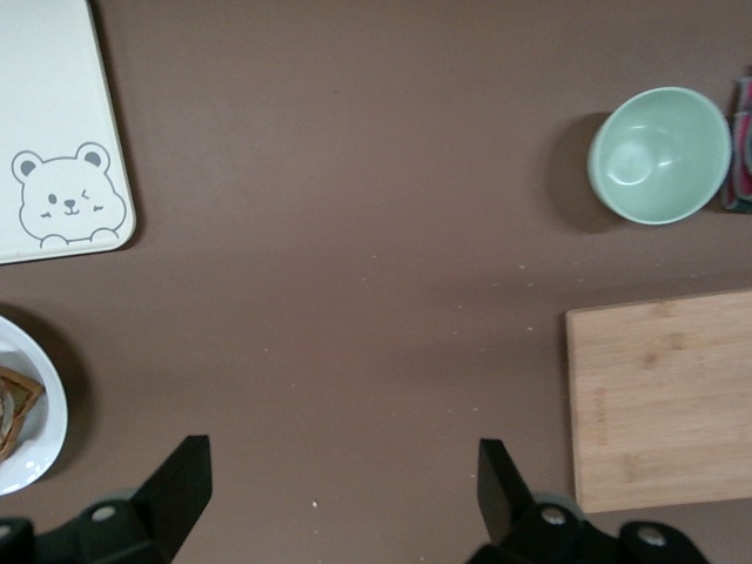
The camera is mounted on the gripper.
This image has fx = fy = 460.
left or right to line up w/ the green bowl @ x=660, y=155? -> right
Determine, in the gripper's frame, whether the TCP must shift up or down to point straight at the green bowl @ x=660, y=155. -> up
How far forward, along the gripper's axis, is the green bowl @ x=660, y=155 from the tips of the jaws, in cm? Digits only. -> 29.5
